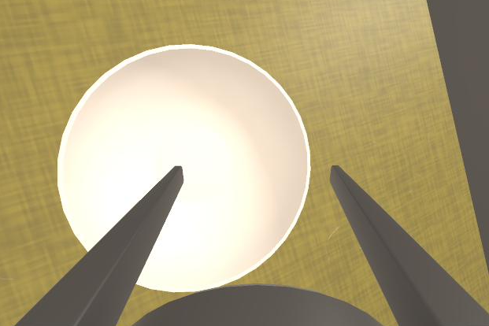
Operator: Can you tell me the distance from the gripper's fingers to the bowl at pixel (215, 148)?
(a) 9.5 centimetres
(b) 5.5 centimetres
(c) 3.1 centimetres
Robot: a
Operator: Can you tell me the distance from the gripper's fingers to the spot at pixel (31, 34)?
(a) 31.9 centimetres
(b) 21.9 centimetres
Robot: b
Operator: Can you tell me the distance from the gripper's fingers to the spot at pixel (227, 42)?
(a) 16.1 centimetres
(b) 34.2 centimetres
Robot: a
